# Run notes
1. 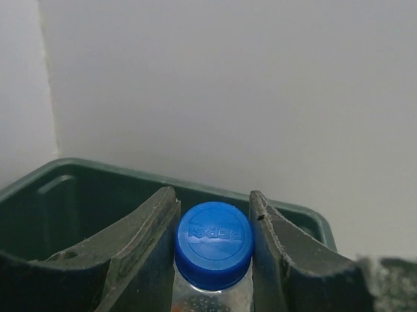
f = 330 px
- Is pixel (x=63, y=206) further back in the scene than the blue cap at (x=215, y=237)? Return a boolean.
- True
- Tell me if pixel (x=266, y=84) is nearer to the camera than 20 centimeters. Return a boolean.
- False
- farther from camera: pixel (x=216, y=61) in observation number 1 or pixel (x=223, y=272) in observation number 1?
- Pixel (x=216, y=61) in observation number 1.
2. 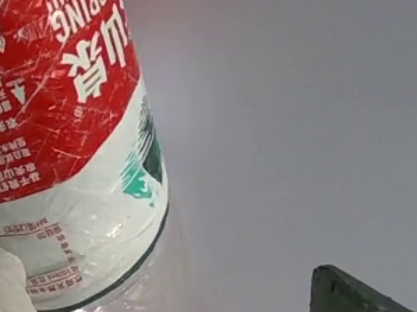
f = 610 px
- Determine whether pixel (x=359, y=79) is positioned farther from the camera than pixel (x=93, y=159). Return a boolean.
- True
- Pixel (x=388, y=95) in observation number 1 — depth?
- 27.8 centimeters.
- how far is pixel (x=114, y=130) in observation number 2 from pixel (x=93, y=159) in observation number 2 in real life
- 0.8 centimeters.
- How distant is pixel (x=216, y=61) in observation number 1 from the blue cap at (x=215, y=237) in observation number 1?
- 22.2 centimeters.
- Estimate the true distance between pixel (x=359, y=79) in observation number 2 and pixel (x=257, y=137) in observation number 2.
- 3.3 centimeters.
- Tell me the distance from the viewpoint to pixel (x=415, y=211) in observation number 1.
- 32.5 centimeters.
